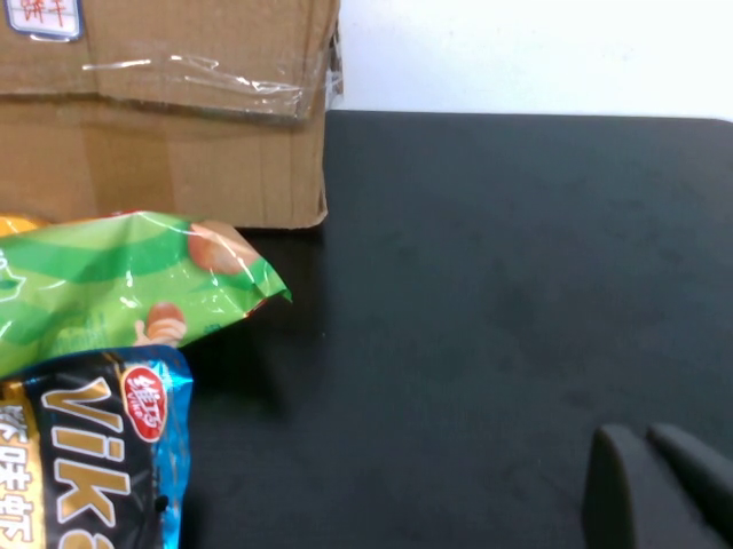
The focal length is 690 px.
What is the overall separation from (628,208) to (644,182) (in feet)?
0.158

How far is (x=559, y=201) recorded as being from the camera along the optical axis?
22.11 inches

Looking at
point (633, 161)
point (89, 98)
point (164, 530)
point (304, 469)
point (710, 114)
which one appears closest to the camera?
point (164, 530)

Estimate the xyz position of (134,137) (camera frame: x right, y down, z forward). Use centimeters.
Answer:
(-14.3, -9.5, 43.7)

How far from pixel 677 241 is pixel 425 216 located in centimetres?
19.3

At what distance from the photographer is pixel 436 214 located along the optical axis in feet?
1.756

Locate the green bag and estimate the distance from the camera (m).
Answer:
[104,287], 0.366 m

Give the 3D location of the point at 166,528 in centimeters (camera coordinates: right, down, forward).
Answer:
(-8.9, 10.8, 31.4)

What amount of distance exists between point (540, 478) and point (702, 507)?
291 mm

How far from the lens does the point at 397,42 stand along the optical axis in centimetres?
63.0

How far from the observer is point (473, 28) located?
0.628 metres

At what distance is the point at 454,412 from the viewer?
39.4cm

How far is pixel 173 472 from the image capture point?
1.061ft

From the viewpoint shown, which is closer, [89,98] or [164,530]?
[164,530]

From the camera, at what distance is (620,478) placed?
0.328ft

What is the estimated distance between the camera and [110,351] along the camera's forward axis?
1.107ft

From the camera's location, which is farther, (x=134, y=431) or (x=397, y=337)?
(x=397, y=337)

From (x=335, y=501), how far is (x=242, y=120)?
0.236 metres
